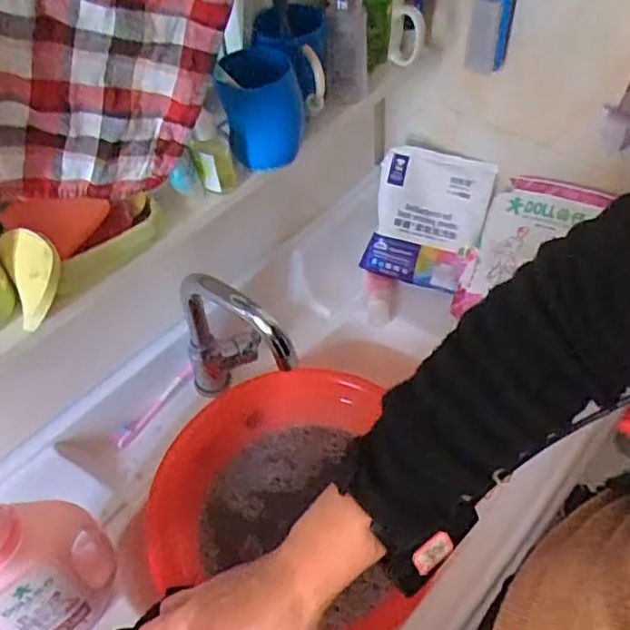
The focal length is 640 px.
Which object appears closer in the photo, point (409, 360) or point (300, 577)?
point (300, 577)

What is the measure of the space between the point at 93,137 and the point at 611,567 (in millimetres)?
409

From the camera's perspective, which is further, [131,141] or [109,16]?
[131,141]

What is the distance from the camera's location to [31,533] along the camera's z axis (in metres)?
0.562

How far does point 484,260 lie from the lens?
853 millimetres

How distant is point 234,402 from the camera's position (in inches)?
33.94

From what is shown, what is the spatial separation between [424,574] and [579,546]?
98 mm

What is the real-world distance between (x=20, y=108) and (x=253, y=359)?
483mm

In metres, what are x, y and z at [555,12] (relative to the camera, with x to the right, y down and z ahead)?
(0.270, -0.341, 0.726)

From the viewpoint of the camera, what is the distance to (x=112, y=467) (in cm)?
79.0

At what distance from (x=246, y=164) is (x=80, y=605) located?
1.516 ft

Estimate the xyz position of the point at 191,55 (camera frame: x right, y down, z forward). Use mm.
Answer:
(-81, -169, 420)

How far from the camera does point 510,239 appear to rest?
33.46 inches

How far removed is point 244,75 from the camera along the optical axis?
2.081 ft

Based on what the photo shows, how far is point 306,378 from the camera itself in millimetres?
859

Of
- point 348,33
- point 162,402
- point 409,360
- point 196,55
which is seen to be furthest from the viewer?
point 409,360

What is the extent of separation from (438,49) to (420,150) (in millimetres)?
149

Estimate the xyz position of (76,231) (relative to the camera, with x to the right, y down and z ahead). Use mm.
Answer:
(-196, -68, 529)

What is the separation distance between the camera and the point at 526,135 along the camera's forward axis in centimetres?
83.3

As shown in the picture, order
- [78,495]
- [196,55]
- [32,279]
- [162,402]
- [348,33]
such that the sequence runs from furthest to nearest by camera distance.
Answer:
[162,402]
[78,495]
[348,33]
[32,279]
[196,55]

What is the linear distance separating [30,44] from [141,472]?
1.813 ft

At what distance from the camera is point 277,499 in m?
0.827

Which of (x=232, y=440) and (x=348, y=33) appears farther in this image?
(x=232, y=440)
